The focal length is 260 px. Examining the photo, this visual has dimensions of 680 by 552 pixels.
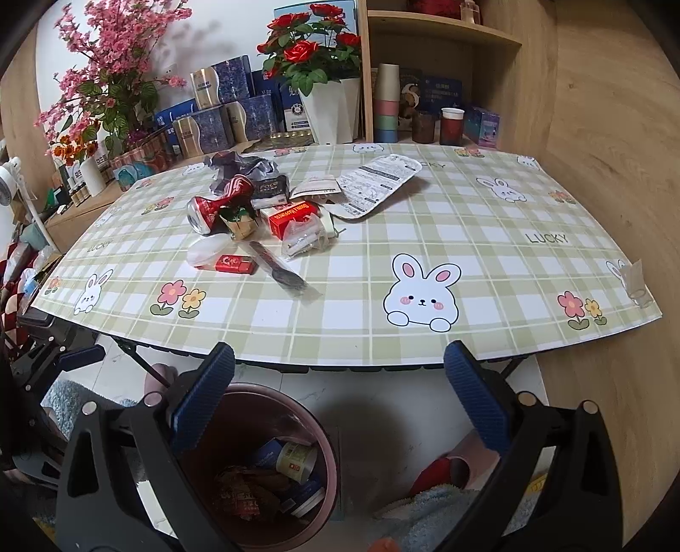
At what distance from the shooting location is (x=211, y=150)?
30.95 inches

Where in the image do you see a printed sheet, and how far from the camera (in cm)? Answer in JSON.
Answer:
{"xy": [378, 183], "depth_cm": 36.3}

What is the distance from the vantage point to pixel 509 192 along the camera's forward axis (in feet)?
1.28

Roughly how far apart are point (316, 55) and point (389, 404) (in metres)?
0.88

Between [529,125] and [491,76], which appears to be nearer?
[529,125]

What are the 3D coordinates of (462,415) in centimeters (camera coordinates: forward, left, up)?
(56.2, -32.0, -37.6)

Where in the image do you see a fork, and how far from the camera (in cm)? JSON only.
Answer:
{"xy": [276, 267], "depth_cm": 27.6}

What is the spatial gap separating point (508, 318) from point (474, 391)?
172 millimetres

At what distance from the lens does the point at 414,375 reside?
665mm

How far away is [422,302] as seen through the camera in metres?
0.23

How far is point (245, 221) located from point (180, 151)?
85.8cm

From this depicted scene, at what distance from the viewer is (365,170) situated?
15.55 inches

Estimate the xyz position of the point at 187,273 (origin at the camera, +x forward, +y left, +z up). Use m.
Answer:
(0.285, 0.190, -0.002)

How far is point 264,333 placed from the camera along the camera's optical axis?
22.1 cm

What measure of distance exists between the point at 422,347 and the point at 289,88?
0.90 meters

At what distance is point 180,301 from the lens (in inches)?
9.96

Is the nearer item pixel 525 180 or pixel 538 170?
pixel 525 180

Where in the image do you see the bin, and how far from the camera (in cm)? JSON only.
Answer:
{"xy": [316, 425], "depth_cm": 29.1}

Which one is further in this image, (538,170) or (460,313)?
(538,170)

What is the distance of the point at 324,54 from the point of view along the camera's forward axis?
458 mm
